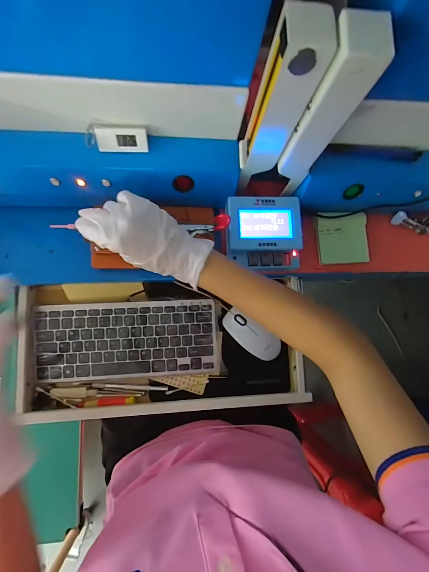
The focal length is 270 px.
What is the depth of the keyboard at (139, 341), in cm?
43.2
